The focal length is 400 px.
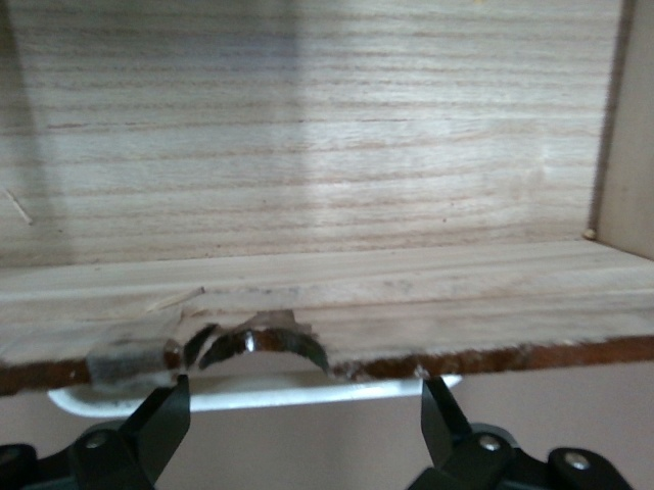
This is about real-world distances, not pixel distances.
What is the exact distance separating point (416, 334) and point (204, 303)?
69mm

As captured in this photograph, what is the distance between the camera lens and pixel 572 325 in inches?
4.73

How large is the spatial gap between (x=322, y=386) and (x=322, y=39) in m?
0.13

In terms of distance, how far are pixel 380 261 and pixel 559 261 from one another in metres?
0.07

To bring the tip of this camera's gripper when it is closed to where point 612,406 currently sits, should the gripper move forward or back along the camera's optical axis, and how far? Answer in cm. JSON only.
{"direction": "forward", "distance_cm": 18.4}

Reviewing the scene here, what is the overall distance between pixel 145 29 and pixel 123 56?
0.01 meters

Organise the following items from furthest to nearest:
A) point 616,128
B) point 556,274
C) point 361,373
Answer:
point 616,128, point 556,274, point 361,373

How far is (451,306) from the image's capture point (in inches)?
5.15

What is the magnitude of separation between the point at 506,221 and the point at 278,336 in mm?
114

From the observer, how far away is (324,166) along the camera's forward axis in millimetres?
163

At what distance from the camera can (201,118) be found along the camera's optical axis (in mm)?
154

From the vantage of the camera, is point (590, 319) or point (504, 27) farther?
point (504, 27)

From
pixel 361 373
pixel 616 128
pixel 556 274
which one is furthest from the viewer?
pixel 616 128

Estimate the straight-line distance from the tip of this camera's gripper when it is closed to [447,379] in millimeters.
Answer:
104

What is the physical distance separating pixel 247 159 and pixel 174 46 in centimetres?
4.9

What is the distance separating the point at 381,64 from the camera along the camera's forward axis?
15.5 cm

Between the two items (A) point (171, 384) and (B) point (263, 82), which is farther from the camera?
(B) point (263, 82)

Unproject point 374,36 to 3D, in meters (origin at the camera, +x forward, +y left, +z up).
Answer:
(0.152, -0.017, 0.083)

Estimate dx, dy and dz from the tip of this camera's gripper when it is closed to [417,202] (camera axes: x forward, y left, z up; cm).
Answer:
(0.5, -4.8, 8.2)

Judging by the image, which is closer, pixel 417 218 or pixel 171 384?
pixel 171 384

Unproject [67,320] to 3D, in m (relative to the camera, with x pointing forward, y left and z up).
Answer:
(0.123, 0.082, -0.022)

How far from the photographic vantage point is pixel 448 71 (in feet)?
0.52

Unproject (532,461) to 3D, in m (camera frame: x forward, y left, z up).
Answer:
(0.106, -0.055, -0.057)

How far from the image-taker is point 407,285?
0.14 m

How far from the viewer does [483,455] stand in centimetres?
10.0

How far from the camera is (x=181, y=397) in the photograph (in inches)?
5.62

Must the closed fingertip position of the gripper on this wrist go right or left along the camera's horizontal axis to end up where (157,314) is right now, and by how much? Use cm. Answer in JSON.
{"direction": "left", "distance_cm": 4.5}
